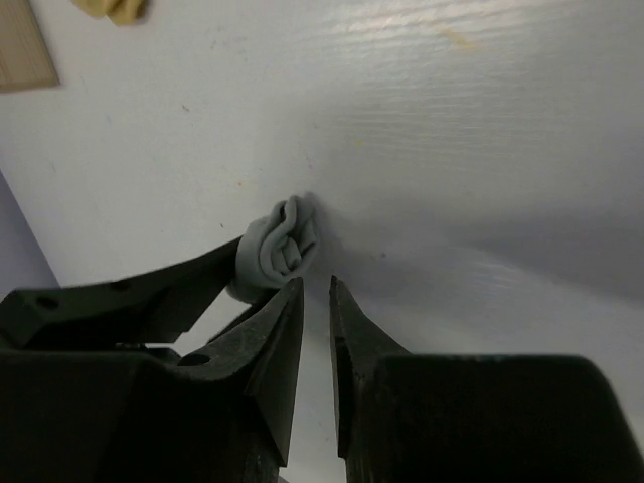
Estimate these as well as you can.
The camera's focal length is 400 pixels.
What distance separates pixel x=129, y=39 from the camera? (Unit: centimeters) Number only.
23.4
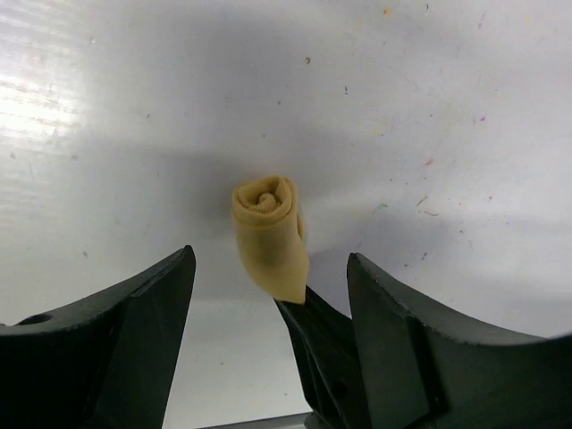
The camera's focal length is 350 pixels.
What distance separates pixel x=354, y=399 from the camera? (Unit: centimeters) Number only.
15.2
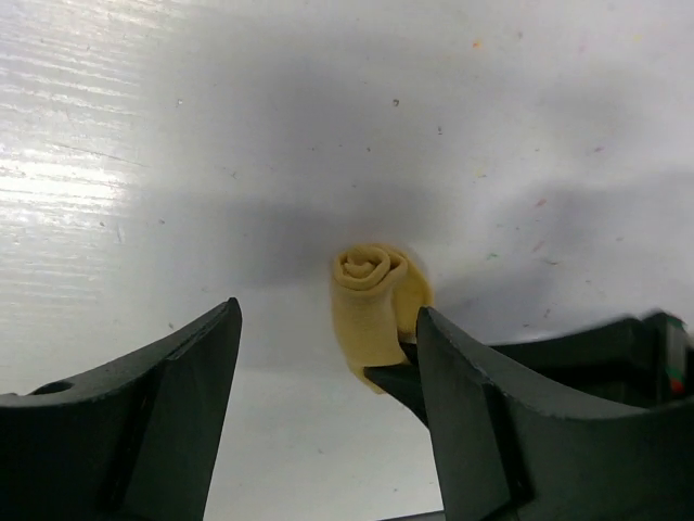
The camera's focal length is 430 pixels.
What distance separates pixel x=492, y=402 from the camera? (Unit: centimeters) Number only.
7.4
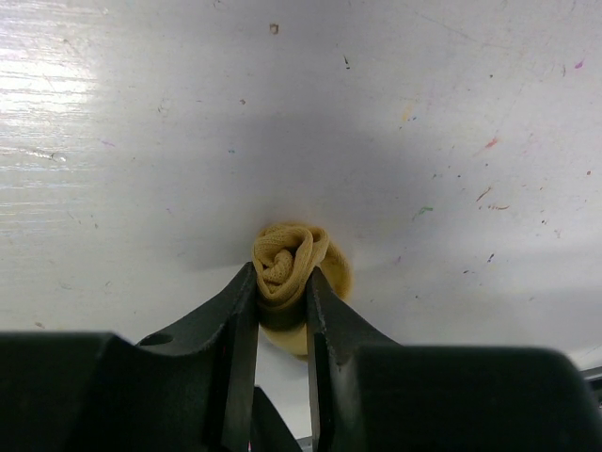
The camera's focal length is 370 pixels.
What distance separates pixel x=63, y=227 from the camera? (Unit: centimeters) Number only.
12.5
